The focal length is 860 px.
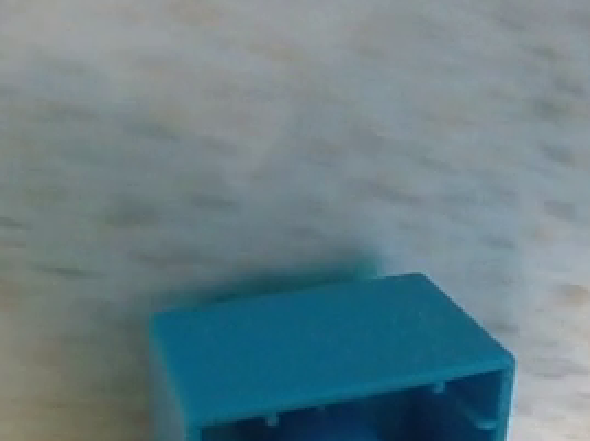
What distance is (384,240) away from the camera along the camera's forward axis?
0.331ft

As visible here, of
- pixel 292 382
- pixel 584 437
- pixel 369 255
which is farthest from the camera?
pixel 584 437

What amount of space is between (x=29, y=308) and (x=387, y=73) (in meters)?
0.045

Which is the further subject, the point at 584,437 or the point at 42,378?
the point at 584,437

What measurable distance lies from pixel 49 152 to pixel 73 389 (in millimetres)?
27

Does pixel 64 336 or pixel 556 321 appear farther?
pixel 556 321

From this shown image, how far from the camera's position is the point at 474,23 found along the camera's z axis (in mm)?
95

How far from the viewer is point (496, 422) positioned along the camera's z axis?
0.082 meters

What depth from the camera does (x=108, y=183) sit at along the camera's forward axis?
85 millimetres

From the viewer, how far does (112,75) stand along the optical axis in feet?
0.267

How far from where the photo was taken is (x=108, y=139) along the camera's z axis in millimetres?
83

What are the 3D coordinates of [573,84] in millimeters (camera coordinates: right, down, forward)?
(33, -16, 103)

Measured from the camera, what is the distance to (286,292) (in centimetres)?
9.8

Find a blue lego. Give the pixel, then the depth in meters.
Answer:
[327,374], 0.077 meters

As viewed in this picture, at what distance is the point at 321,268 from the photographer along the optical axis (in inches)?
3.89

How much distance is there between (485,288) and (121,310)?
47mm

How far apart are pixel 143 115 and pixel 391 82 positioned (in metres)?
0.027

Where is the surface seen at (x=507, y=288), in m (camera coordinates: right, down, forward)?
(0.027, 0.009, 0.111)
